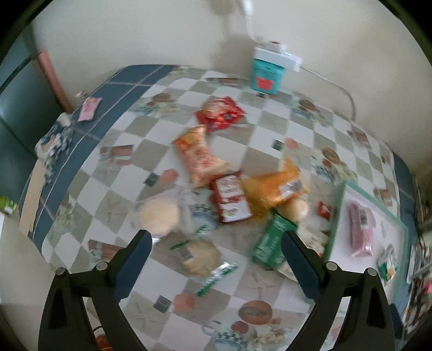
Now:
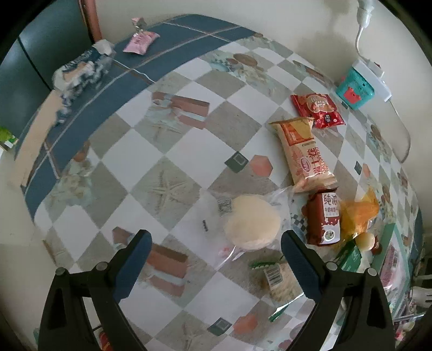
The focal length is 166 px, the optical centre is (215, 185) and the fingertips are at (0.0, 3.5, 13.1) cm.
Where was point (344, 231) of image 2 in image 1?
[256, 205]
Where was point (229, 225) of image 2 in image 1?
[139, 221]
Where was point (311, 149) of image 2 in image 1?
[198, 150]
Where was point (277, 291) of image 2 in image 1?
[190, 266]
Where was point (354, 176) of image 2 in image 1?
[273, 153]
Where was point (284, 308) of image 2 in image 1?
[211, 284]
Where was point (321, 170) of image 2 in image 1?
[210, 162]
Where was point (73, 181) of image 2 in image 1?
[63, 219]
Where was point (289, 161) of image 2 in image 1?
[186, 165]
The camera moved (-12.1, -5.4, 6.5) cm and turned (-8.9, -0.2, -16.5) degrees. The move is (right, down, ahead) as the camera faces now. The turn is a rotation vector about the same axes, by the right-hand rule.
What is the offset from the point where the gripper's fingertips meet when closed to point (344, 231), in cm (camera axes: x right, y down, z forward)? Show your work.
Same point in image 1: (256, 205)
Lens distortion: too large to triangulate
Depth by eye ≈ 16.6 cm
Right of the camera ≈ 17.2 cm
Down from the camera ≈ 6.1 cm
From the fingertips = (right, down, depth) − fingertips = (17.2, 6.1, 16.6) − (0.0, 3.5, 13.1) = (17.2, 2.6, 3.5) cm
Would closing now pinch that exact spot? no
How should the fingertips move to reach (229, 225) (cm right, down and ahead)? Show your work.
Same point in image 1: (139, 221)
Lens distortion: too large to triangulate
Depth by eye ≈ 14.8 cm
Right of the camera = (x − centre x) × depth / focal length = (229 − 215) × 14.8 / 166 = 1.2 cm
Down from the camera = (y − centre y) × depth / focal length = (225 − 185) × 14.8 / 166 = 3.6 cm
From the fingertips = (right, down, depth) − fingertips = (1.2, 3.6, 14.8) − (0.0, 3.5, 13.1) = (1.2, 0.1, 1.7) cm
Would closing now pinch that exact spot? no
